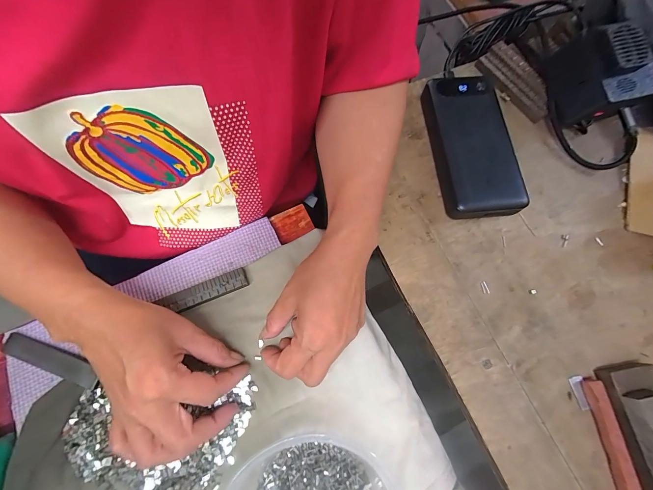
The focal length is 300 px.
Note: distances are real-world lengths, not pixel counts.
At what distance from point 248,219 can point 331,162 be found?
0.361ft

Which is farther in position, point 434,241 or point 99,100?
point 434,241

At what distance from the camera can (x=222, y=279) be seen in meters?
0.289

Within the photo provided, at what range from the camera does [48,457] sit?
23.6 centimetres

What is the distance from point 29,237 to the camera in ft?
0.759

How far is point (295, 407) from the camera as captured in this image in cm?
26.3

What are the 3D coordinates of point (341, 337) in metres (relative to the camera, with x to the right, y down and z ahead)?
(0.012, 0.074, 0.237)

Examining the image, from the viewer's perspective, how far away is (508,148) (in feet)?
0.979

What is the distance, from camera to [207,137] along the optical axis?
22.0 centimetres

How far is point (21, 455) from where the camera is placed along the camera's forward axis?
235 mm

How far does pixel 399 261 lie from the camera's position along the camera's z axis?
0.282 m

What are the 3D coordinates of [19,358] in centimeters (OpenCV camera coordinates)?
(-27.7, 10.2, 26.7)

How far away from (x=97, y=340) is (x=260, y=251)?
0.149 meters

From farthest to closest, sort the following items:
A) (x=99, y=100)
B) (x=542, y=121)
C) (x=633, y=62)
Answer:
(x=542, y=121)
(x=633, y=62)
(x=99, y=100)

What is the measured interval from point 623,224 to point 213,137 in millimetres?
399

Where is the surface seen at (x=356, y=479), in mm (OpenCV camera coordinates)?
(25, 192, 242)

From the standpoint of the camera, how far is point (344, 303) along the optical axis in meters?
0.237

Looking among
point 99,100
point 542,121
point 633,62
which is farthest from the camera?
point 542,121

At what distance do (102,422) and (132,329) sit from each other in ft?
0.350

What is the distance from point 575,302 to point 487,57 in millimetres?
291

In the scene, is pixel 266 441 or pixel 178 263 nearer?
pixel 266 441

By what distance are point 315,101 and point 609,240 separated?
0.320 metres
